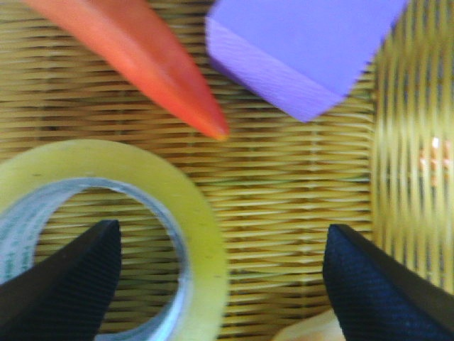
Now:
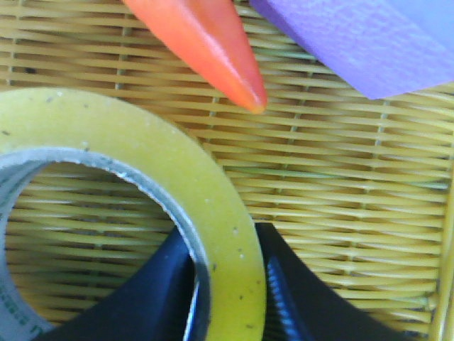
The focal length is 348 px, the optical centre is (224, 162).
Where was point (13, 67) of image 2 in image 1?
[40, 127]
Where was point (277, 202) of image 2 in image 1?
[245, 205]
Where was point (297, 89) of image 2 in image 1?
[251, 120]
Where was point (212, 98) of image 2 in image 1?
[188, 133]
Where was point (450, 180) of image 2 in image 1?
[370, 173]
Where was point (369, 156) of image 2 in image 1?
[308, 163]
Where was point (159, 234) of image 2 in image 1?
[159, 241]
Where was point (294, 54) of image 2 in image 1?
[246, 96]
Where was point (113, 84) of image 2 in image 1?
[114, 131]
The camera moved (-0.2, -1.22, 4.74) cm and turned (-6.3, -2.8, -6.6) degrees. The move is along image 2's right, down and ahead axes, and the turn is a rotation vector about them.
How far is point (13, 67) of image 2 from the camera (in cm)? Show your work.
Match in image 1: (40, 127)
Lens distortion: small
Without the rotation = (40, 127) rotated by (6.3, 2.8, 6.6) degrees = (65, 69)
Shift in x = 65 - 13 = 52 px
Pixels from centre = 65 - 224 = -159 px
Depth = (focal length × move right - pixels from centre × move ahead) / shift = (348 × (-0.2) - (-159) × 4.74) / 52 = (-69.6 - (-753.66)) / 52 = 684.06 / 52 = 13.2 cm
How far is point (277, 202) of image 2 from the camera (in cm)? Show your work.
Match in image 1: (245, 205)
Lens distortion: small
Without the rotation = (245, 205) rotated by (6.3, 2.8, 6.6) degrees = (259, 170)
Shift in y = 170 - 202 = -32 px
Pixels from centre = 170 - 162 = 8 px
Depth = (focal length × move down - pixels from centre × move ahead) / shift = (348 × (-1.22) - 8 × 4.74) / (-32) = (-424.56 - 37.92) / (-32) = -462.48 / (-32) = 14.5 cm
